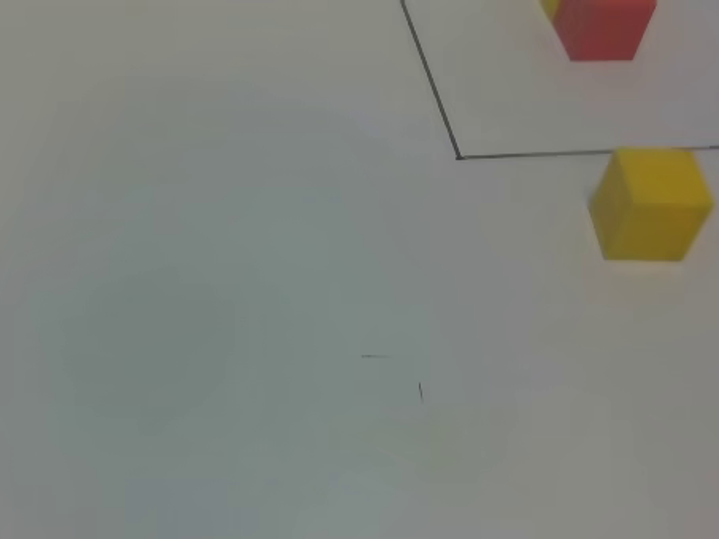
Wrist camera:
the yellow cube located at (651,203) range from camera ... 15 in.
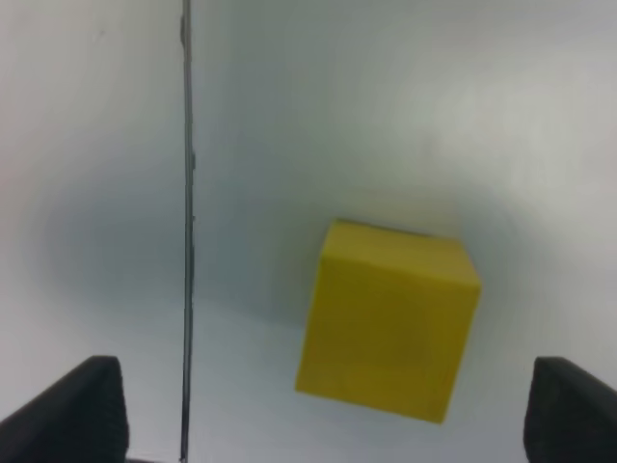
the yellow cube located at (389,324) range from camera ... 6 in.
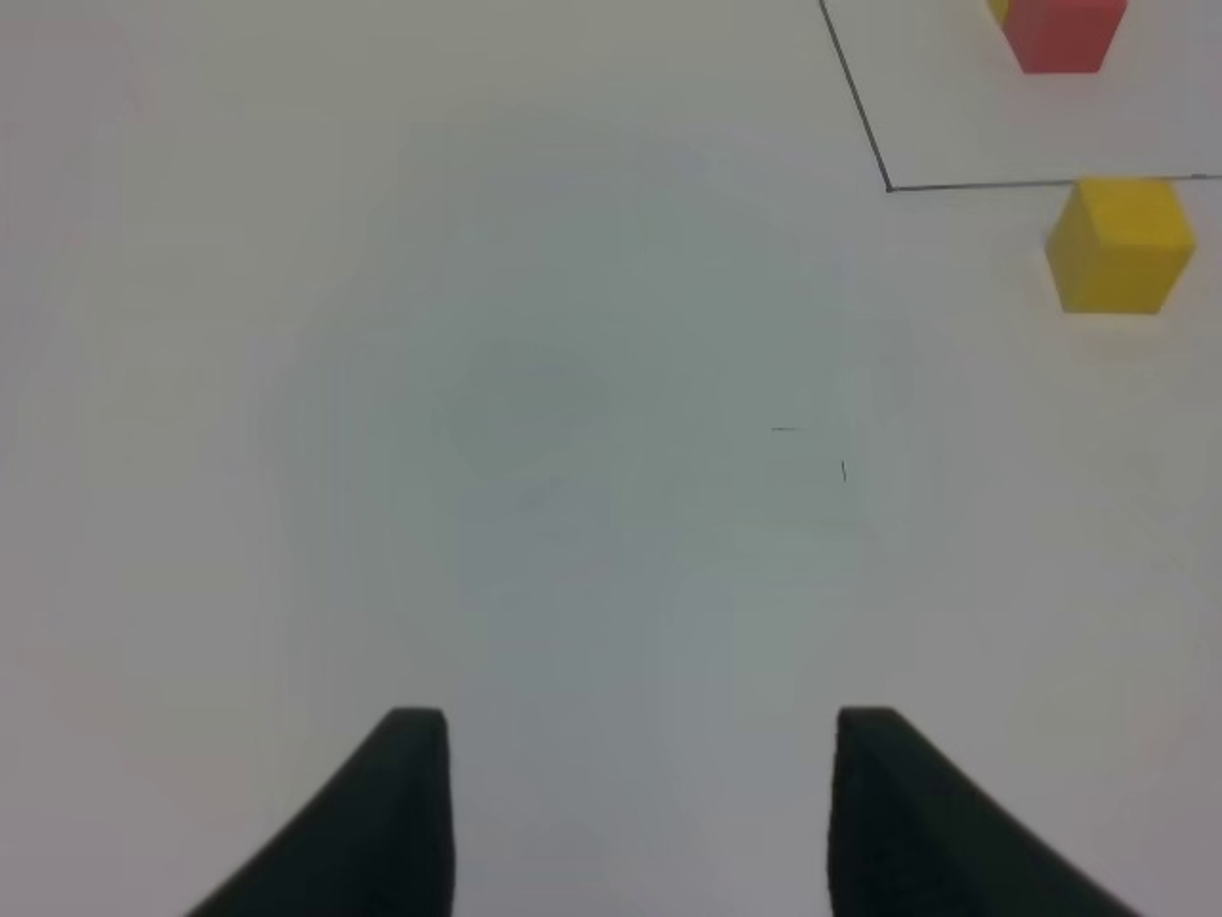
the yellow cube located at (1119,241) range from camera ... 15 in.
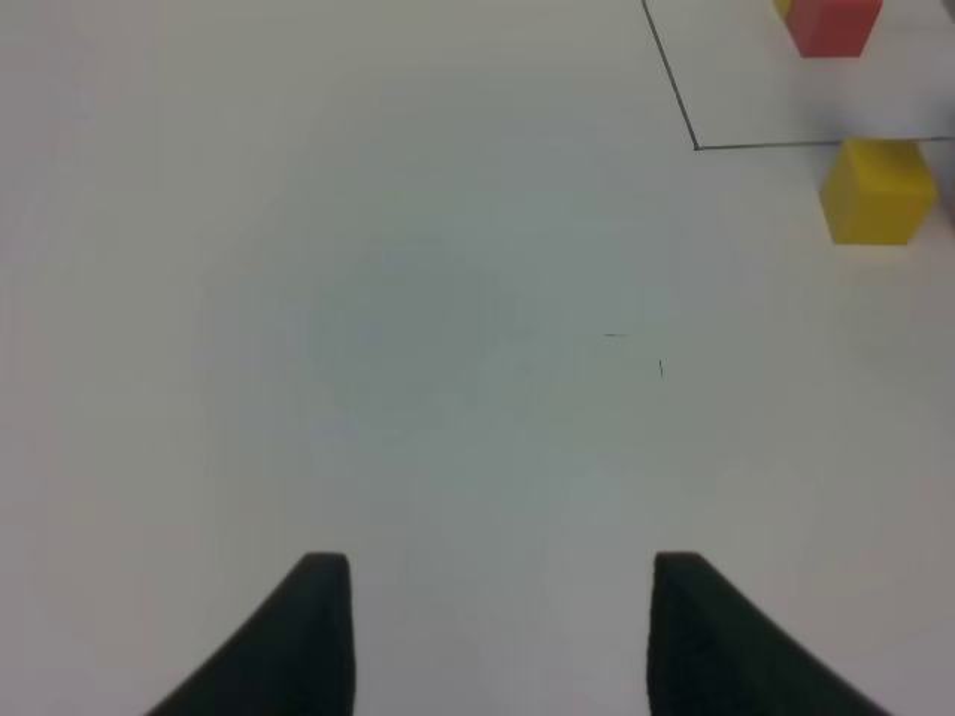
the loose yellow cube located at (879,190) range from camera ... 15 in.
